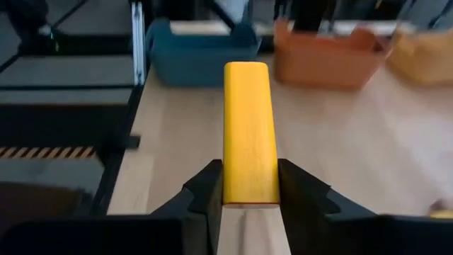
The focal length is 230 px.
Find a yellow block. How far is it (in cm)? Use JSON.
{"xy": [250, 170], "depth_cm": 9.3}
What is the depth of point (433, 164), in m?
0.322
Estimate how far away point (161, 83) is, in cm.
44.3
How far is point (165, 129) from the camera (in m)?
0.357
